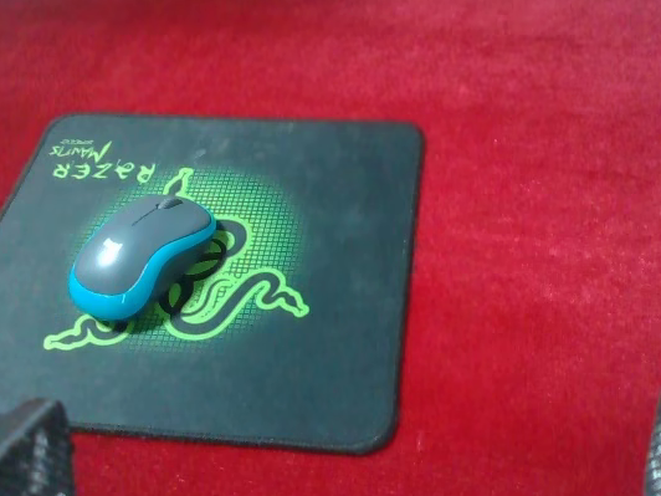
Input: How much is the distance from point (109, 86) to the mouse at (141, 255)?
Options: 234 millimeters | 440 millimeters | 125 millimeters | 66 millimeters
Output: 234 millimeters
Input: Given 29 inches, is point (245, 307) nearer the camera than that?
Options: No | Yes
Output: Yes
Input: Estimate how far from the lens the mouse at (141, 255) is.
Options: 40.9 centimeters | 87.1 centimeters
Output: 40.9 centimeters
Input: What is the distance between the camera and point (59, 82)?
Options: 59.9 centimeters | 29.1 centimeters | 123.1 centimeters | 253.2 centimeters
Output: 59.9 centimeters
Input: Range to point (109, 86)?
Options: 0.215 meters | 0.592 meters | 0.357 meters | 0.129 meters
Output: 0.592 meters
